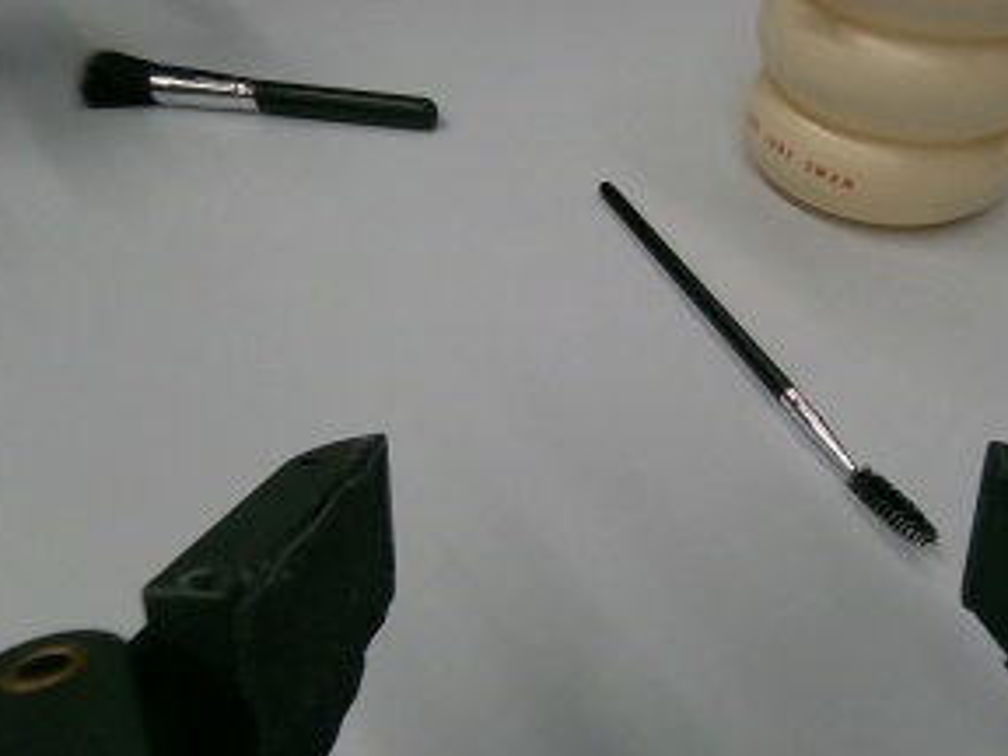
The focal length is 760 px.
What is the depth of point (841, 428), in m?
0.208
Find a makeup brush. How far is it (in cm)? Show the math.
Pixel: (124, 82)
Edge pixels: (82, 78), (431, 102)
Apparent size = sqrt((431 - 82)^2 + (102 - 78)^2) = 350 px
Physical size ≈ 14.5 cm
Distance from the camera = focal length * physical size / apparent size = 760 * 14.5 / 350 = 31.5 cm
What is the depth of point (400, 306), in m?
0.240
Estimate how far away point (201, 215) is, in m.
0.271
